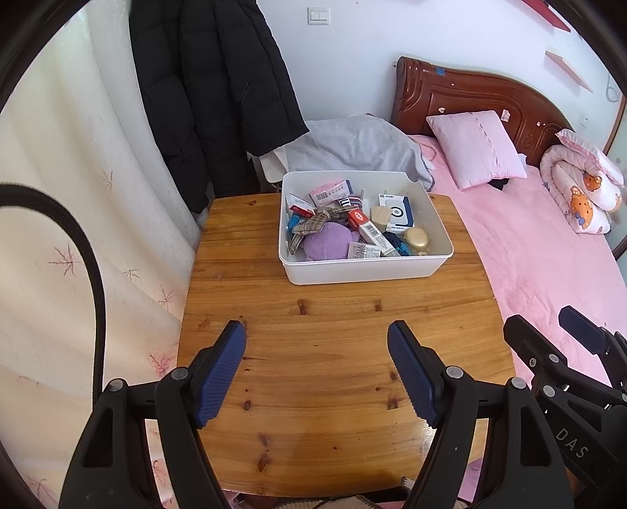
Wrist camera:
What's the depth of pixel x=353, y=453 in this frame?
26.0 centimetres
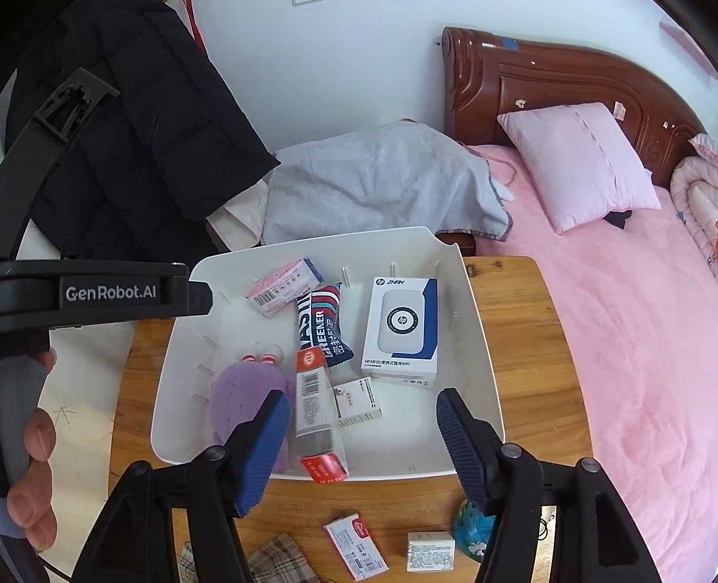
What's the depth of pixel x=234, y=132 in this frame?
39.4 centimetres
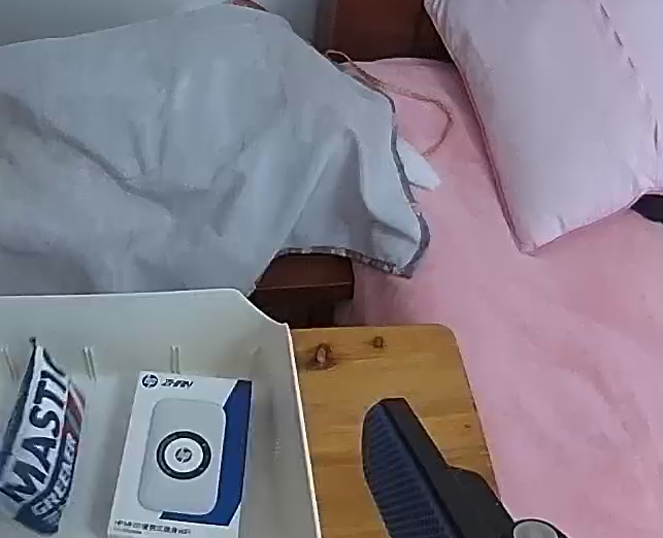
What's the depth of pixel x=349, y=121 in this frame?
66.5 centimetres
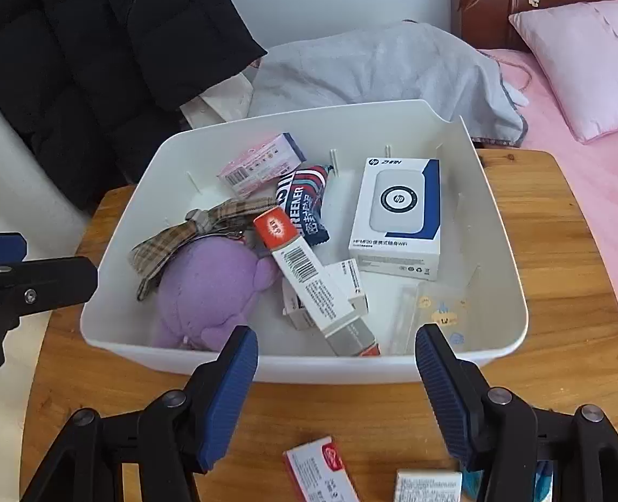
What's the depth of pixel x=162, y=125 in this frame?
50.4 centimetres
